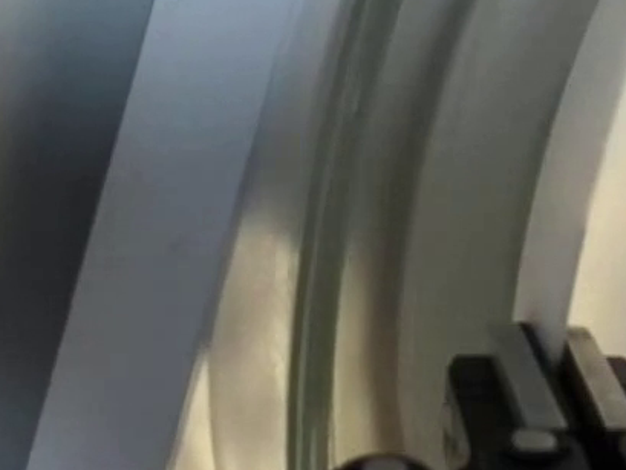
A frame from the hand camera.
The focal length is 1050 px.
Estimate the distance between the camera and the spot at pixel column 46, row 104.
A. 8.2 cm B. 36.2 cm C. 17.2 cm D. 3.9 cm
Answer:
C.
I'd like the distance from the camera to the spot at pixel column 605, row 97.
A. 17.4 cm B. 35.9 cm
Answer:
A.
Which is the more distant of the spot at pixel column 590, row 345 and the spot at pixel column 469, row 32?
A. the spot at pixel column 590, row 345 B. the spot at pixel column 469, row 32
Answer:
B.
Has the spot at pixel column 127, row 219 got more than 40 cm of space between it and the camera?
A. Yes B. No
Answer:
B.
